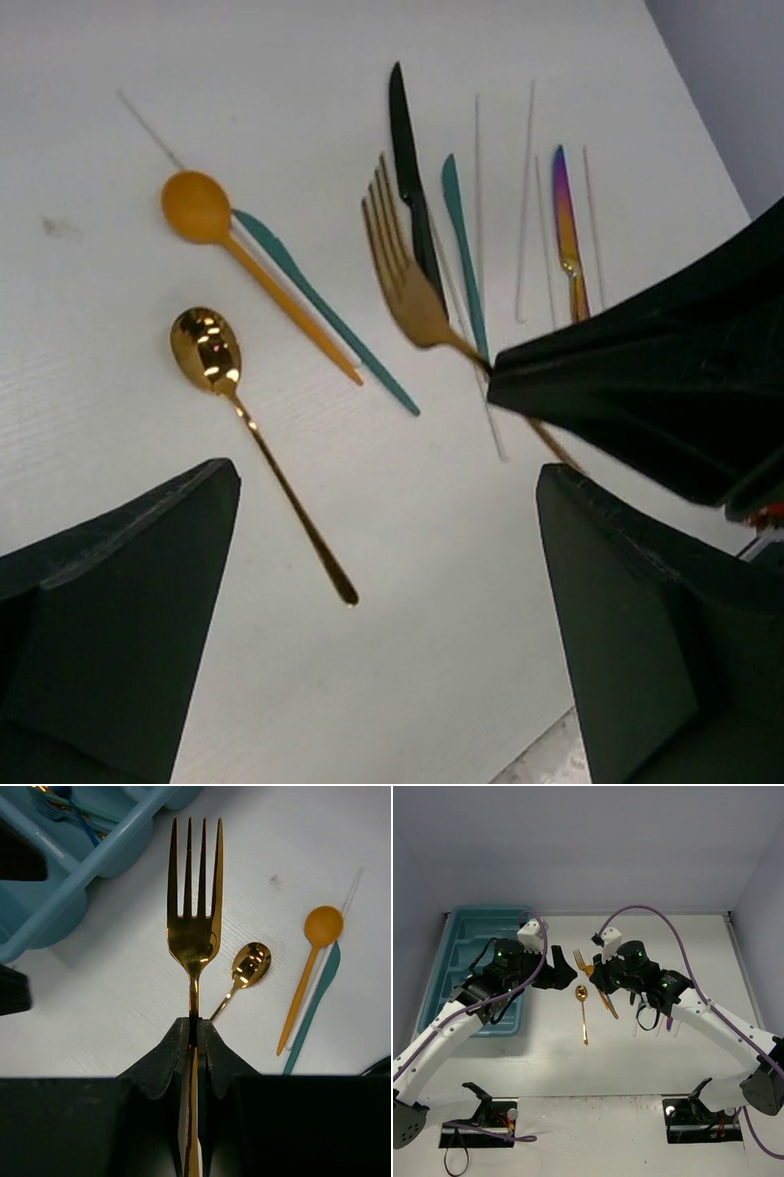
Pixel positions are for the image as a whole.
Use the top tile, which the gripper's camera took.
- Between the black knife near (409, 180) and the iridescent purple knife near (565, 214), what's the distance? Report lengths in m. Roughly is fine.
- 0.15 m
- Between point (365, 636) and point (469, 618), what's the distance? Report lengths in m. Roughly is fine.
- 0.08 m
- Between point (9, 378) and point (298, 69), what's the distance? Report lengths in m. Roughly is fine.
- 0.29 m
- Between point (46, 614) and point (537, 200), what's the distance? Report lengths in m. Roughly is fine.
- 0.53 m
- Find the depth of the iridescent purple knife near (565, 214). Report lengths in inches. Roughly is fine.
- 21 in
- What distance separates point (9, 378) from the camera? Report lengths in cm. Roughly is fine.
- 35 cm
